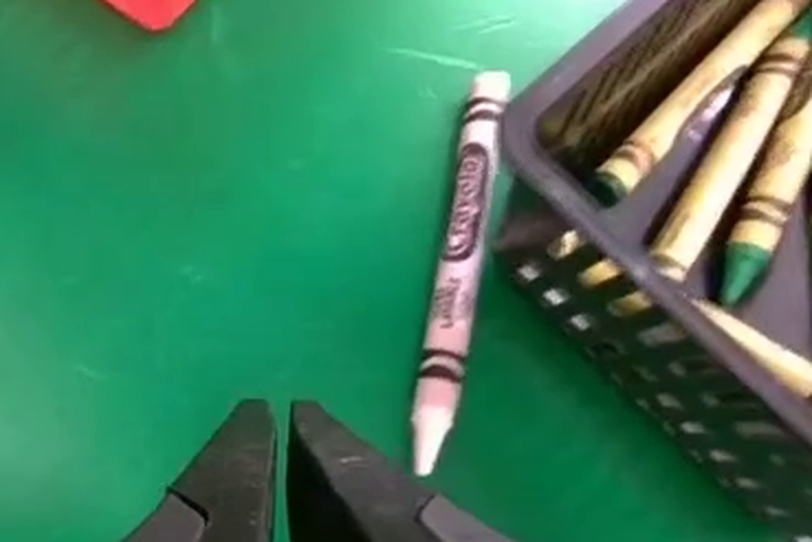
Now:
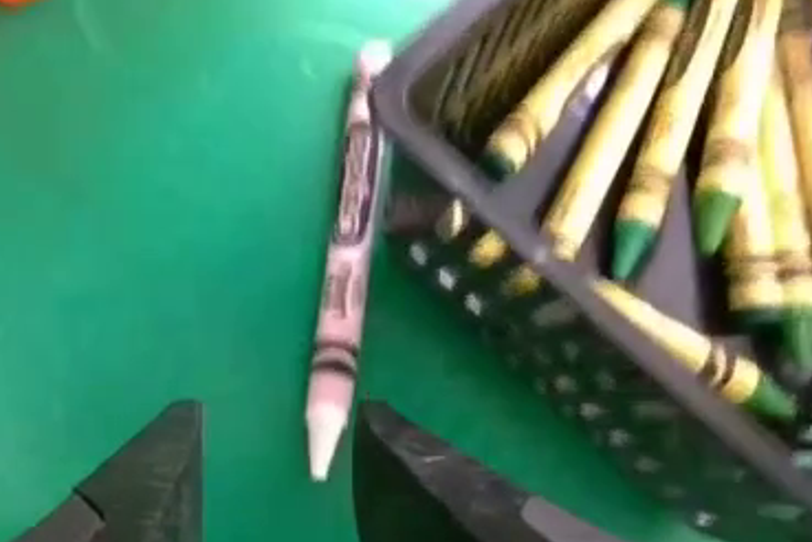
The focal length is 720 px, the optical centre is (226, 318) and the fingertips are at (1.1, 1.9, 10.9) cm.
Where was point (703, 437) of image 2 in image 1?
[806, 459]
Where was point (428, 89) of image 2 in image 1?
[550, 123]
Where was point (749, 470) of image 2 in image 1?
out of view
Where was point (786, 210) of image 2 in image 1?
out of view
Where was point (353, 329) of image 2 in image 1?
[460, 338]
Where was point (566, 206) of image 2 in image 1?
[676, 230]
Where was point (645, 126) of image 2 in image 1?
[763, 156]
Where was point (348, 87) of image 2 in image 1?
[464, 110]
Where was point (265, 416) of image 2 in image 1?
[376, 419]
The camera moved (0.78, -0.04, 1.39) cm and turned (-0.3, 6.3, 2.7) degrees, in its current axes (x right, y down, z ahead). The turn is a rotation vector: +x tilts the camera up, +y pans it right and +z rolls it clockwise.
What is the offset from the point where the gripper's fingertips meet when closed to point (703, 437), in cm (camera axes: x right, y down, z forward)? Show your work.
Match in image 1: (806, 459)
Lens distortion: small
With the camera's turn undone = (806, 459) rotated by (0.3, -6.3, -2.7) degrees = (690, 421)
Disparity in y = 421 − 437 = -16 px
Pixels from centre = 421 − 318 = 103 px
Depth = (focal length × move down − pixels from centre × move ahead) ÷ disparity = (720 × (-0.04) − 103 × 1.39) ÷ (-16) = (-28.8 − 143.17) ÷ (-16) = -171.97 ÷ (-16) = 10.7 cm
Right of the camera = (x − centre x) × depth ÷ focal length = (703 − 226) × 10.7 ÷ 720 = 7.1 cm
Down from the camera = (y − centre y) × depth ÷ focal length = (437 − 318) × 10.7 ÷ 720 = 1.8 cm
Offset = (right, down, depth) − fingertips = (7.1, 1.8, 10.7) − (1.1, 1.9, 10.9) = (6.0, -0.1, -0.2) cm
If I closed now, would that point be between the fingertips? no
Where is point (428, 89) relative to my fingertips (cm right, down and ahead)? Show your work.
Match in image 1: (550, 123)
Lens distortion: small
With the camera's turn undone = (550, 123) rotated by (0.3, -6.3, -2.7) degrees = (450, 114)
Disparity in y = 114 − 89 = 25 px
Pixels from centre = 114 − 318 = -204 px
Depth = (focal length × move down − pixels from centre × move ahead) ÷ disparity = (720 × (-0.04) − (-204) × 1.39) ÷ 25 = (-28.8 − (-283.56)) ÷ 25 = 254.76 ÷ 25 = 10.2 cm
Right of the camera = (x − centre x) × depth ÷ focal length = (428 − 226) × 10.2 ÷ 720 = 2.9 cm
Down from the camera = (y − centre y) × depth ÷ focal length = (89 − 318) × 10.2 ÷ 720 = -3.2 cm
Offset = (right, down, depth) − fingertips = (2.9, -3.2, 10.2) − (1.1, 1.9, 10.9) = (1.8, -5.1, -0.7) cm
If I closed now, would that point be between the fingertips? no
